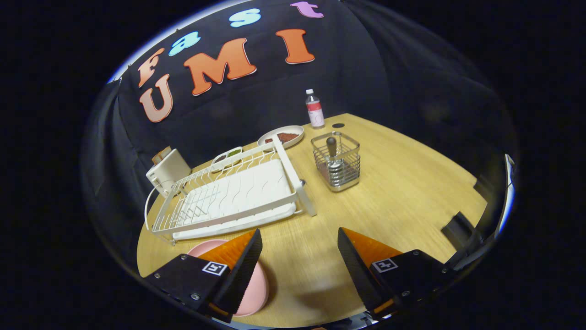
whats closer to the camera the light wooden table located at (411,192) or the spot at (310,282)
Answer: the spot at (310,282)
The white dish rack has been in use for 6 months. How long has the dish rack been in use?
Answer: The dish rack has been in use for 6 months.
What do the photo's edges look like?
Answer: The fisheye view is circular, with dark, black areas around the edges.
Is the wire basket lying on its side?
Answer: No, it's upright.
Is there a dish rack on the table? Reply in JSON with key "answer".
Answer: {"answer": "yes"}
